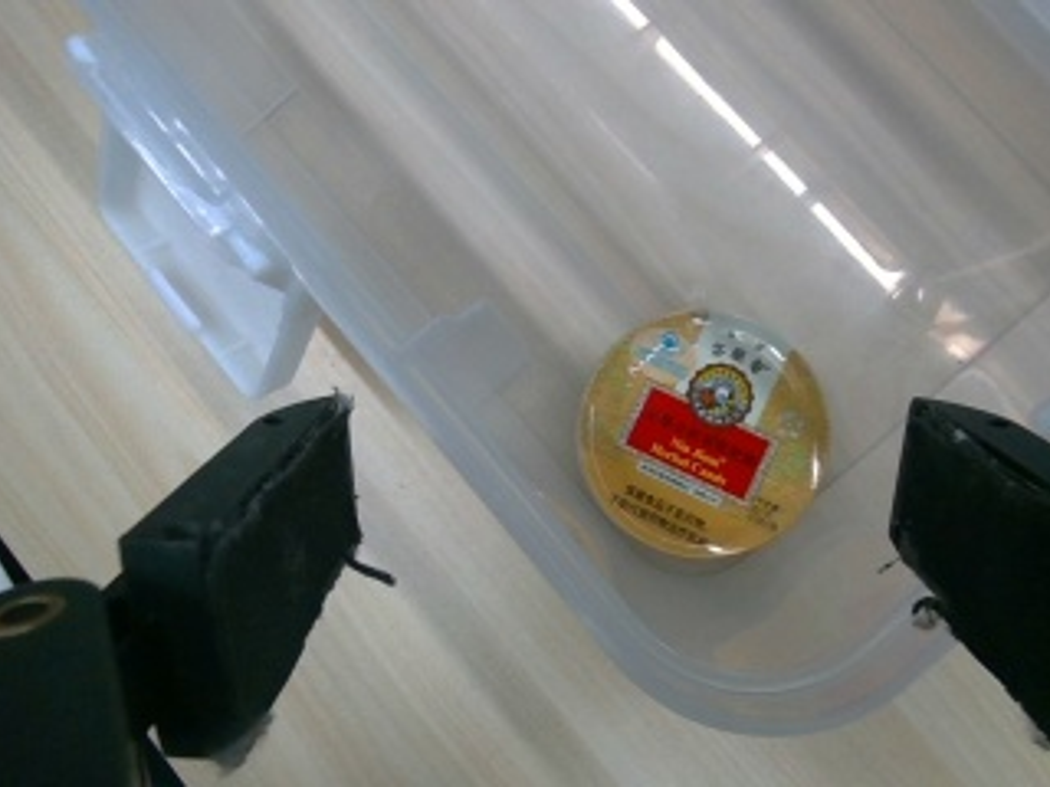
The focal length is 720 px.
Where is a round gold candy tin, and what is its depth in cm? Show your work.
Pixel: (700, 418)
Opposite edges: (582, 412), (823, 461)
Apparent size = √((823 − 582)² + (461 − 412)²) = 246 px
Physical size ≈ 6.7 cm
Distance = focal length × physical size / apparent size = 720 × 6.7 / 246 = 19.6 cm
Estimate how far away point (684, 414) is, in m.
0.20
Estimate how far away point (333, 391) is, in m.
0.23
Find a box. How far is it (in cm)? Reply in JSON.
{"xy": [510, 175], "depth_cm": 23.2}
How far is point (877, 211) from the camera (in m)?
0.23
